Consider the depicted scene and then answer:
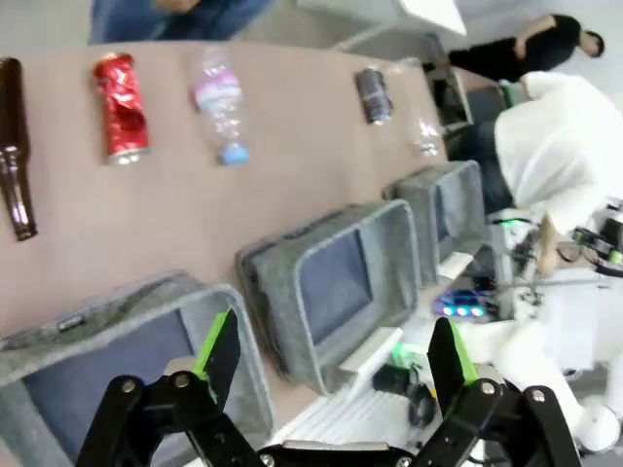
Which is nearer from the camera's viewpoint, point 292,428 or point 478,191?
point 292,428

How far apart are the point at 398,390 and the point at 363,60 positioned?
808mm

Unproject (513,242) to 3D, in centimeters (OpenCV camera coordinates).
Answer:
(108.7, 2.1, 169.1)

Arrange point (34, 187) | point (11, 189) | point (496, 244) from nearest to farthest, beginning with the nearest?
point (11, 189) < point (34, 187) < point (496, 244)

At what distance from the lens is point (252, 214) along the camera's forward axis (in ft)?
1.64

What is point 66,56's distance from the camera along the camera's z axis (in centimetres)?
31.7

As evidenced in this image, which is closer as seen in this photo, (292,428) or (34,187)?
(34,187)

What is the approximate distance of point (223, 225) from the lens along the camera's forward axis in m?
0.47

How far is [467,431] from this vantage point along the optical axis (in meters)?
0.08

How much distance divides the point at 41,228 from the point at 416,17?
1.15 m

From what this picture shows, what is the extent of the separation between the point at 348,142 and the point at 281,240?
0.26 m

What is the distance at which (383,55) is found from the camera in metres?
2.37

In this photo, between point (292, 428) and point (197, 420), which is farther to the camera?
point (292, 428)

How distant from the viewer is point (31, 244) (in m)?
0.30

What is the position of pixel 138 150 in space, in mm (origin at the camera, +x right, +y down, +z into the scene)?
(-191, -98, 351)

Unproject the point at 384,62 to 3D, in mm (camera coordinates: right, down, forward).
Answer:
(177, -425, 767)

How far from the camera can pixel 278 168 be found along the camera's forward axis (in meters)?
0.53

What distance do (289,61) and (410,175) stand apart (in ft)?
1.25

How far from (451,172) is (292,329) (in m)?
0.49

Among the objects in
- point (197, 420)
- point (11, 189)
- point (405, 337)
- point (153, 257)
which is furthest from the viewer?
point (405, 337)

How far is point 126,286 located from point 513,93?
1.89 m

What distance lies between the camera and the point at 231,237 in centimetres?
47.3

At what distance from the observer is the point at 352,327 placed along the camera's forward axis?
0.61 metres
